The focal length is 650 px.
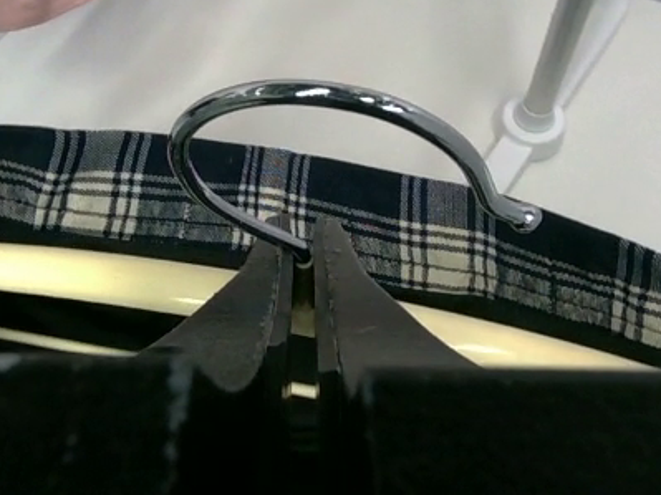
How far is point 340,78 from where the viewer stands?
64.1 cm

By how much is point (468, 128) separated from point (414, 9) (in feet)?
0.531

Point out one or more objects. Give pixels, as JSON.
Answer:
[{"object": "chrome hook", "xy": [312, 93]}]

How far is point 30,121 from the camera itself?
0.628 meters

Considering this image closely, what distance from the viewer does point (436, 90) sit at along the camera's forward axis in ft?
2.072

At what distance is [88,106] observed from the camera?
2.083ft

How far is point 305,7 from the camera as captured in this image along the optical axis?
26.88 inches

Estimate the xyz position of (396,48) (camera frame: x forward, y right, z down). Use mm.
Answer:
(655, 69, -207)

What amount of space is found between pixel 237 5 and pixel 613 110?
40.1 cm

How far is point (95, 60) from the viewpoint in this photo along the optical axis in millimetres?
659

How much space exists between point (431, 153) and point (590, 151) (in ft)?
0.477

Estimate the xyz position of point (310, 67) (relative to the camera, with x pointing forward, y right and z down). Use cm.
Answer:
(64.9, -2.0, -18.7)

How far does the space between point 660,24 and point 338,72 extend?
0.336 m

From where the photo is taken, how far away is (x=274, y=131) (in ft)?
2.018

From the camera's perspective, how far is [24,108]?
635mm
